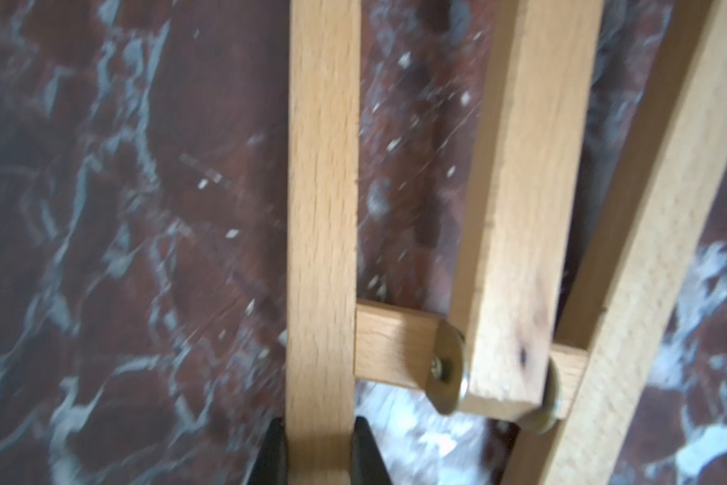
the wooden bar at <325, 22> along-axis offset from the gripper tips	3.9 centimeters.
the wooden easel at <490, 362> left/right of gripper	Right.
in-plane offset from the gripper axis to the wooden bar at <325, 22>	Right by 0.2 centimeters and up by 10.3 centimeters.
